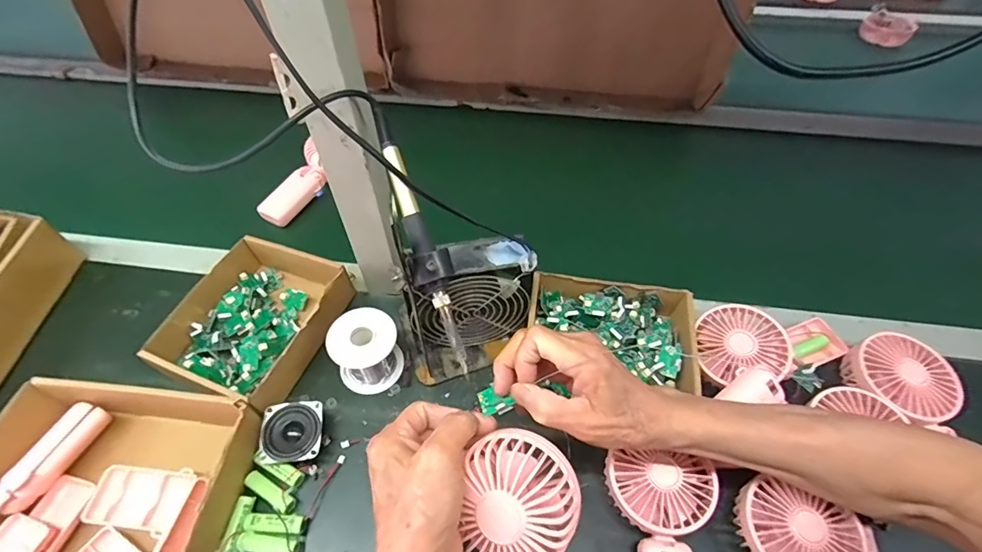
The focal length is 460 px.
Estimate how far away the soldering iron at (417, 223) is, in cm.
35.1
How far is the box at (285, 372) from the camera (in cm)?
49.0
